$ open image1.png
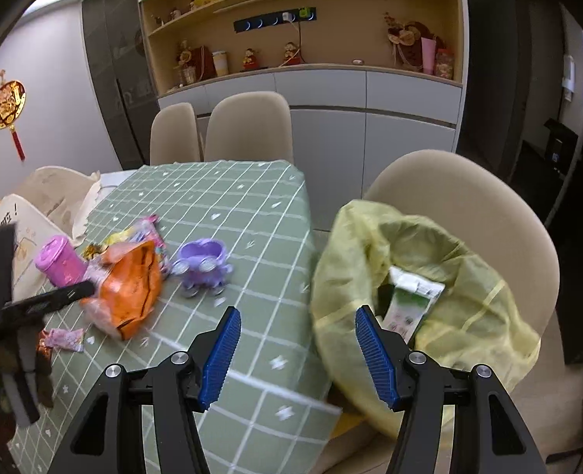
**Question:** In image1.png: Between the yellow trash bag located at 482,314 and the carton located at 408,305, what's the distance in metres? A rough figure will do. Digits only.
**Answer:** 0.10

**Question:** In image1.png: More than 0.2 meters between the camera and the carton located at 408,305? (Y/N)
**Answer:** Y

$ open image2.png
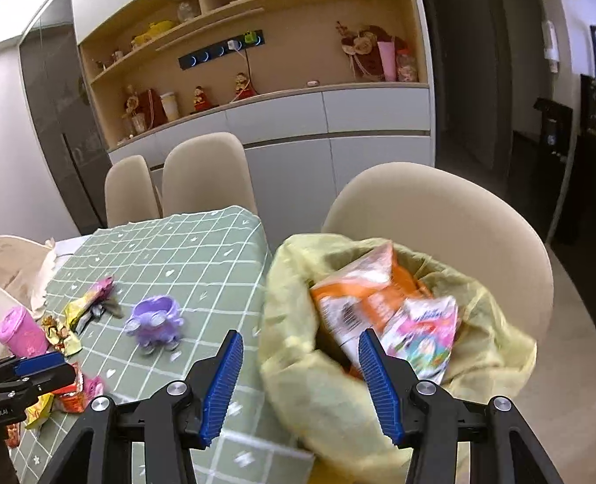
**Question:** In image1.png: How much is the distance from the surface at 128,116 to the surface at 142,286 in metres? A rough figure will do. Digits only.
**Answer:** 1.80

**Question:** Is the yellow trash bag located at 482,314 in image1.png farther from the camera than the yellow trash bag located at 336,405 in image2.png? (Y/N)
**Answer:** Y

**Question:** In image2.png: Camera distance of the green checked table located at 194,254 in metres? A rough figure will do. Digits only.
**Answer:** 0.45

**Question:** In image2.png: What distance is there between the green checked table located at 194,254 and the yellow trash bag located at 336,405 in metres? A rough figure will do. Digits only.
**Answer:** 0.37

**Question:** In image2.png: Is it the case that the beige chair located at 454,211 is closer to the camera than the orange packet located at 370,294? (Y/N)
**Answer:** N

